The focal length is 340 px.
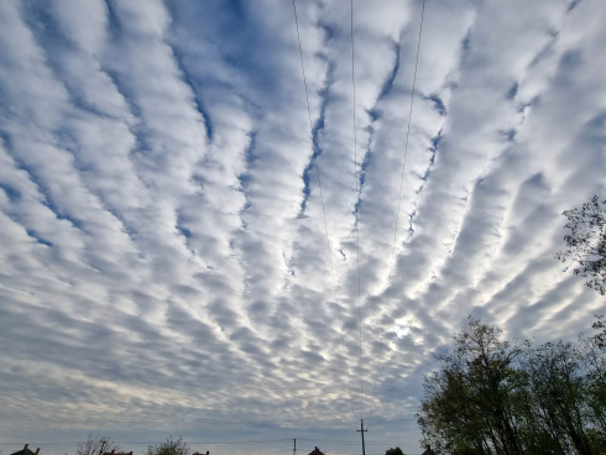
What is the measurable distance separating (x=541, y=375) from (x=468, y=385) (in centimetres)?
526

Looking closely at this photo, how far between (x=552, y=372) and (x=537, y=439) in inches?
195

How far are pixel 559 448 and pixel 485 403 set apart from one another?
247 inches

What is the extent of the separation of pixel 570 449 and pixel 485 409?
7.78 meters

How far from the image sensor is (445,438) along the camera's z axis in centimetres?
2605

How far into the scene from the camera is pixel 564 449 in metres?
23.8

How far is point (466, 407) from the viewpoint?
2437cm

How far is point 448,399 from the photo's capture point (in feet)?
84.9

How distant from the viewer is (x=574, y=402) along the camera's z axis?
2239 centimetres

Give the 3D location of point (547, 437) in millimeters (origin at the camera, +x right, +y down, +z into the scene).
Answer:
(17857, 15227, 23422)

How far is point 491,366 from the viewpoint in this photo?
2467cm

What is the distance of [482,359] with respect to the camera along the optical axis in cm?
2529

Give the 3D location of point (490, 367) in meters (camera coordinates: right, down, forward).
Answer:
(14.31, 10.63, 24.65)

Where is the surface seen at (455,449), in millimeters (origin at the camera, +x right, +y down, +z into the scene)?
(12474, 17887, 26571)

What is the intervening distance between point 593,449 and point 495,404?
9394 mm

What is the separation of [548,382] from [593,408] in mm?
2977

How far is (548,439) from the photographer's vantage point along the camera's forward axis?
23328 mm

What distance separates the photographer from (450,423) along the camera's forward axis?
25306 millimetres
